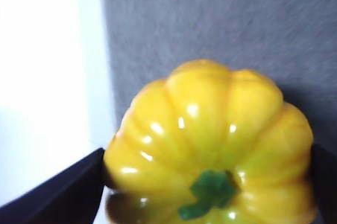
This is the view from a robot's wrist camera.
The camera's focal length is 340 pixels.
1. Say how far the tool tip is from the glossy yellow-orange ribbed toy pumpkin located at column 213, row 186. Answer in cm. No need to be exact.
About 2cm straight-line.
